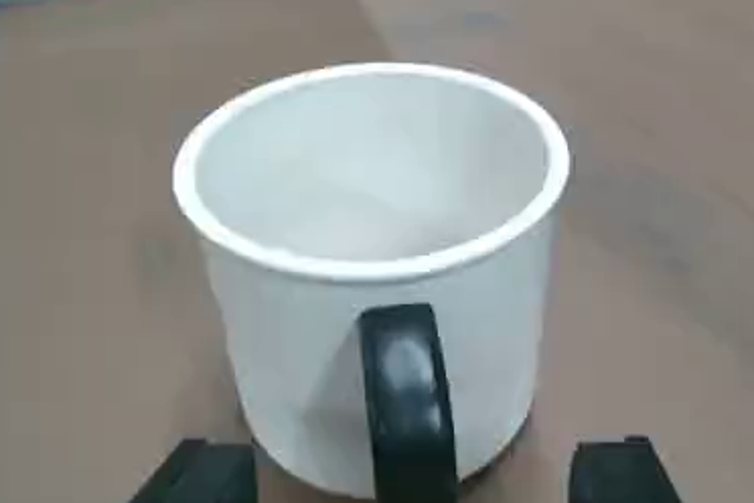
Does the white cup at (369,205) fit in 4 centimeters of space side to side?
Nope
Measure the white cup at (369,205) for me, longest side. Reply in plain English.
The object referred to as the white cup at (369,205) is roughly 11.8 centimeters long.
